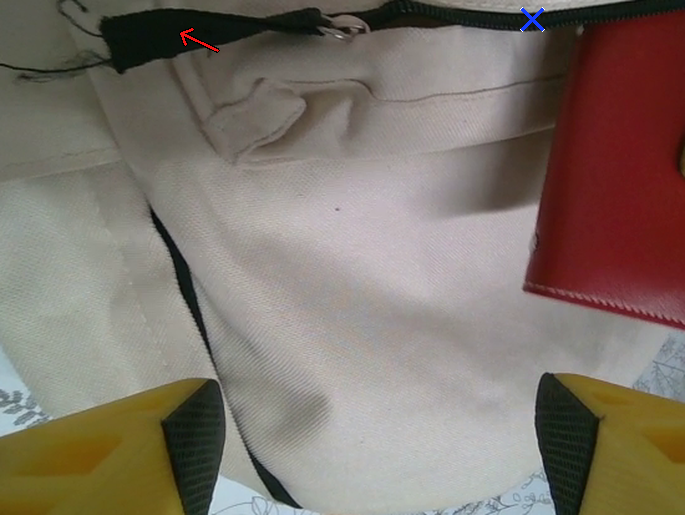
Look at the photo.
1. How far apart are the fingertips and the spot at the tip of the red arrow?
9.2cm away.
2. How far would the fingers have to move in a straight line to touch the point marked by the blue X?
I'd put it at 11.0cm.
